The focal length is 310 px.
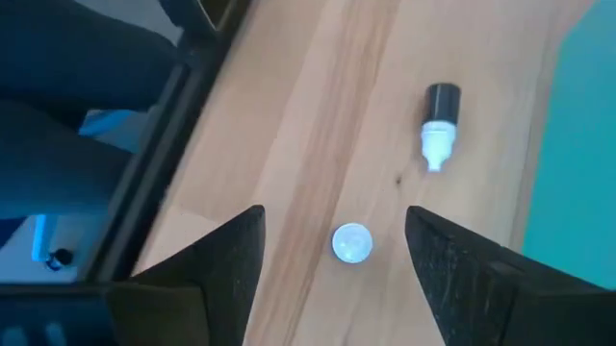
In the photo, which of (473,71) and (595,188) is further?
(473,71)

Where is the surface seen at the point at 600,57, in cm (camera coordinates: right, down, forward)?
(13.7, -5.4, 14.5)

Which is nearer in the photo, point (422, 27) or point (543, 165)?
point (543, 165)

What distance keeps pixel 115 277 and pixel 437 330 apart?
16.9cm

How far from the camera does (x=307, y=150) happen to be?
0.182m

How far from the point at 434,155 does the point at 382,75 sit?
6.1 cm

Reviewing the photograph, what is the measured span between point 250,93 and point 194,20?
5.1 centimetres

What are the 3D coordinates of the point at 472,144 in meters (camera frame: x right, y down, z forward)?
(0.096, -0.016, 0.179)

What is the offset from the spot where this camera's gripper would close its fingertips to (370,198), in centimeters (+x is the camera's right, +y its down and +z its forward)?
(2.5, -0.4, 6.5)

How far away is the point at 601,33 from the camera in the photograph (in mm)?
150

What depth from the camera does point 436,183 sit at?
175mm

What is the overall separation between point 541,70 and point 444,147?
8.9cm

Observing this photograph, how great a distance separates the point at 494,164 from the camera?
6.92 inches

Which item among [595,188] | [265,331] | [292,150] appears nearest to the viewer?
[595,188]

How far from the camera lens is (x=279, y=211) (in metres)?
0.174

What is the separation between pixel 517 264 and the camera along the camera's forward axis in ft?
0.215

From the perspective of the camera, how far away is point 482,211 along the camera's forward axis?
6.69 inches

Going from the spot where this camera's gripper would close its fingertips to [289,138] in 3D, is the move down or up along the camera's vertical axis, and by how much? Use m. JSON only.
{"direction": "up", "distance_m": 0.038}

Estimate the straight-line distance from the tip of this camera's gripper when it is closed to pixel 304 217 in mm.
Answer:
65

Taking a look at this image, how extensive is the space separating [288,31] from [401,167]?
0.114 metres

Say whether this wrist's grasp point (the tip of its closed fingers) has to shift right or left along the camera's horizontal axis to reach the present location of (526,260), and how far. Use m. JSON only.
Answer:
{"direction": "right", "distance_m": 0.038}

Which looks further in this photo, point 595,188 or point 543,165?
point 543,165

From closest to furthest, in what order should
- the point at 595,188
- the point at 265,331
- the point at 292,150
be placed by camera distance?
the point at 595,188
the point at 265,331
the point at 292,150

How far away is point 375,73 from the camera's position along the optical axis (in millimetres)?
192

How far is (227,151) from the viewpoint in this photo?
18.4 centimetres

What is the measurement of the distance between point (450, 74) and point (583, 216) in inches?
4.11

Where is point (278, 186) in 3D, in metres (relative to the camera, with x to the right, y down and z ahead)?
(-0.016, 0.008, 0.178)
